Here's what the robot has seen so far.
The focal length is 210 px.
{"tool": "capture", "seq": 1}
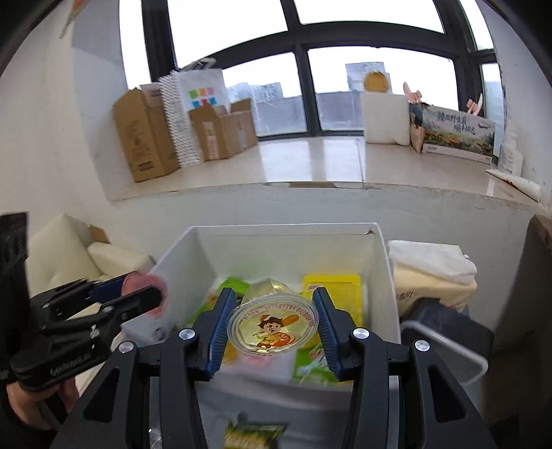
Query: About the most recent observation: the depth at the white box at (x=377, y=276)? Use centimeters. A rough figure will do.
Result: 23
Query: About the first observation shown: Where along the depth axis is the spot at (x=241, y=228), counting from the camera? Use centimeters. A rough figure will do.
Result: 31
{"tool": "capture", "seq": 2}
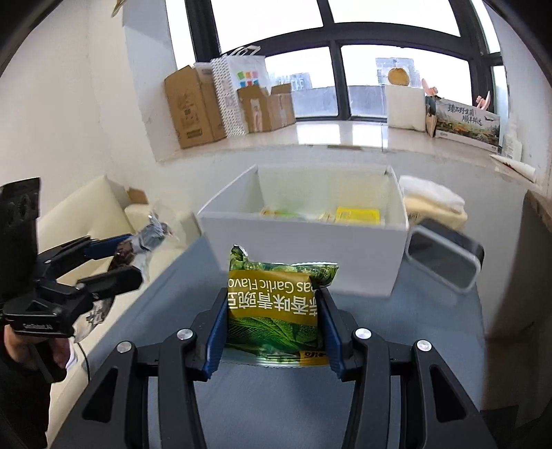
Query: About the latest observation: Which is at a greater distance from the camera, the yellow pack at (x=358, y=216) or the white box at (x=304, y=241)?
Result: yellow pack
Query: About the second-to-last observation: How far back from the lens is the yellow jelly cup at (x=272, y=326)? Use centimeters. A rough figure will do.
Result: 10
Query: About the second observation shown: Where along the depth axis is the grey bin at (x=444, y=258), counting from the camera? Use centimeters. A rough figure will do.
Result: 23
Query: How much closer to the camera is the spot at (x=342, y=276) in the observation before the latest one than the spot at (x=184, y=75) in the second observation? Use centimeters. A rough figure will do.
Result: 34
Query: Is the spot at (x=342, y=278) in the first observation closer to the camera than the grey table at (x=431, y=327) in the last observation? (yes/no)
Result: no
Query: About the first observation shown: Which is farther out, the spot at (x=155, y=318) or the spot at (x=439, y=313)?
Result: spot at (x=155, y=318)
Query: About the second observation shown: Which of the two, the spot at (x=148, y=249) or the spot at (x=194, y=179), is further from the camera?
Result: spot at (x=194, y=179)
